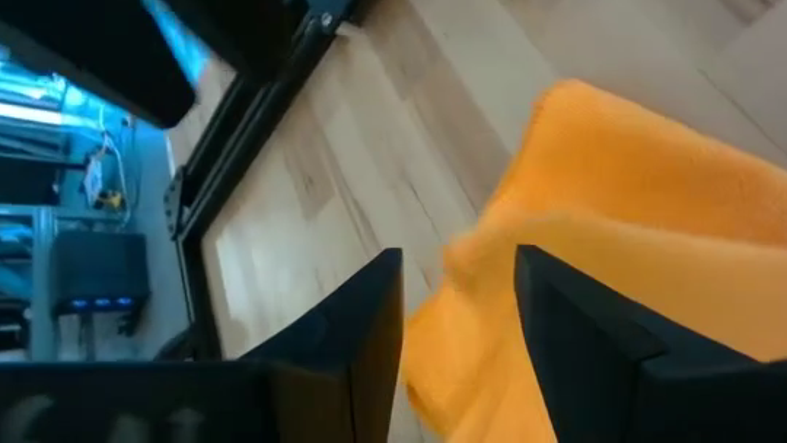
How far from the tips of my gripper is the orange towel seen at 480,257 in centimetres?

13.1 centimeters

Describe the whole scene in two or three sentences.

An orange cloth lies on a pale wooden surface, with the two black fingers of a gripper spread apart in front of it. A black metal frame runs along the edge of the surface. Beyond it, at the left, is a blue-lit area with cables and equipment.

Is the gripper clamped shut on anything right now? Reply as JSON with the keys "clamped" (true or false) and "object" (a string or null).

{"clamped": false, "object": null}

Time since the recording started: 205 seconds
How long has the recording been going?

The recording has been going for 205 seconds.

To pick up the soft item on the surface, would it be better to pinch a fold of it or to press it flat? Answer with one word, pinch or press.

Pinch

